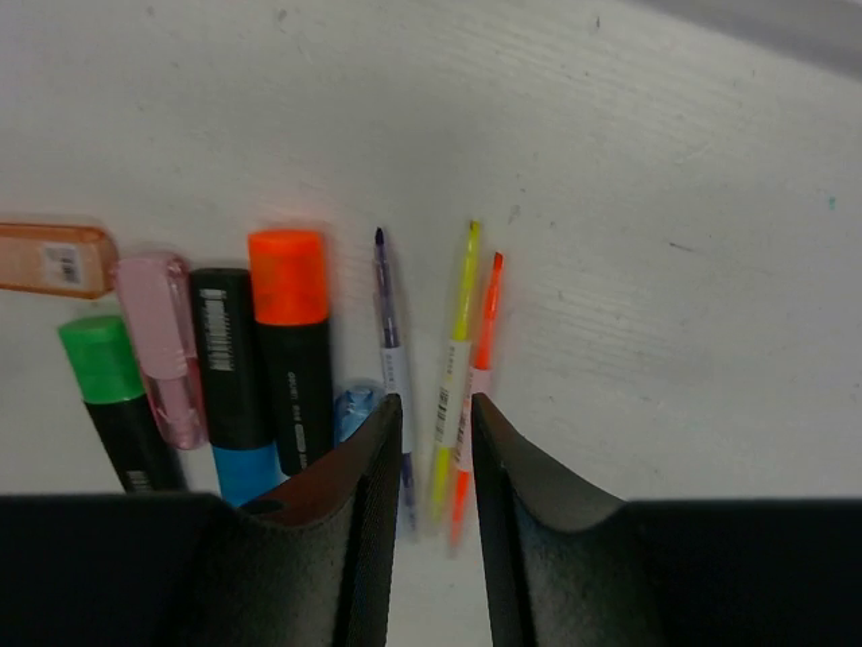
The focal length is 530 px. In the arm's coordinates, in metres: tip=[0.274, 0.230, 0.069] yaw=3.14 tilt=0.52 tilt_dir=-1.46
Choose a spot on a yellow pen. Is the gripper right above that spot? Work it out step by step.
Yellow pen: pixel (453, 384)
Going straight down, the gripper lands at: (448, 321)
Error right in the picture ≈ 0.002 m
Error up in the picture ≈ -0.026 m
Picture right, in the arm's axes = (cos(yaw), sin(yaw)) = (cos(3.14), sin(3.14)) = (-1.000, 0.002)
Picture up, in the arm's axes = (-sin(yaw), cos(yaw)) = (-0.002, -1.000)
Move = error right · picture right + error up · picture up = 0.002 · (-1.000, 0.002) + (-0.026) · (-0.002, -1.000) = (-0.002, 0.026) m
Goal = tip + move = (0.274, 0.230) + (-0.002, 0.026) = (0.272, 0.256) m
Length of the move = √((-0.002)² + 0.026²) = 0.026 m
Lined up (within 0.02 m)? 0.026 ≥ 0.02, so no
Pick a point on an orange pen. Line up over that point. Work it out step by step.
Orange pen: pixel (480, 371)
Going straight down, the gripper lands at: (448, 321)
Error right in the picture ≈ 0.013 m
Error up in the picture ≈ -0.021 m
Picture right, in the arm's axes = (cos(yaw), sin(yaw)) = (cos(3.14), sin(3.14)) = (-1.000, 0.002)
Picture up, in the arm's axes = (-sin(yaw), cos(yaw)) = (-0.002, -1.000)
Move = error right · picture right + error up · picture up = 0.013 · (-1.000, 0.002) + (-0.021) · (-0.002, -1.000) = (-0.013, 0.021) m
Goal = tip + move = (0.274, 0.230) + (-0.013, 0.021) = (0.261, 0.251) m
Length of the move = √((-0.013)² + 0.021²) = 0.025 m
Already lined up (within 0.02 m)? 0.025 ≥ 0.02, so no
